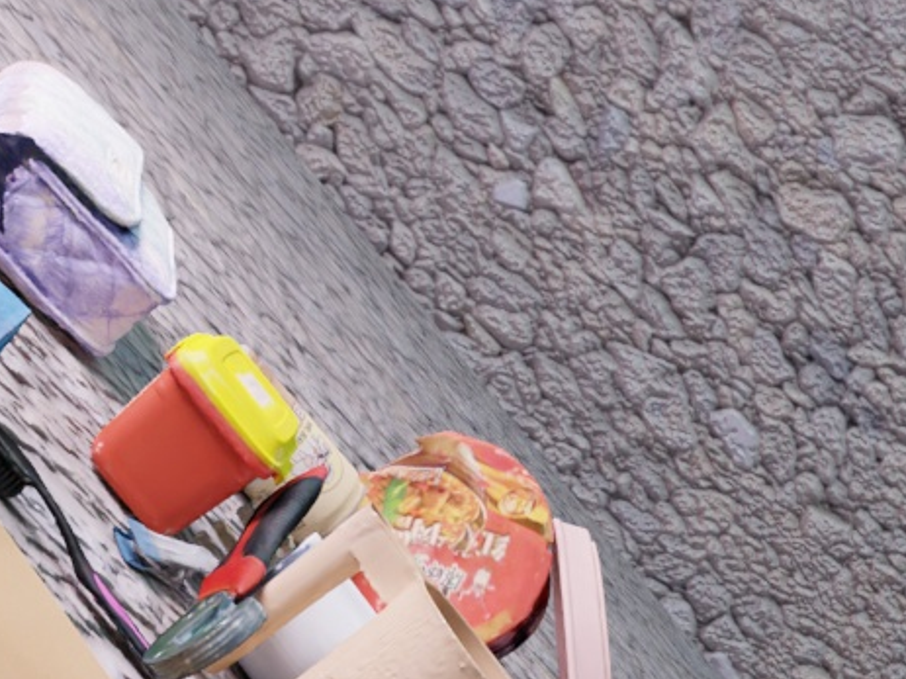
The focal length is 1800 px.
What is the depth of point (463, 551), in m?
1.062
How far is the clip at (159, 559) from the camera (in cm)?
81.6
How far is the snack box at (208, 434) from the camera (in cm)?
86.4
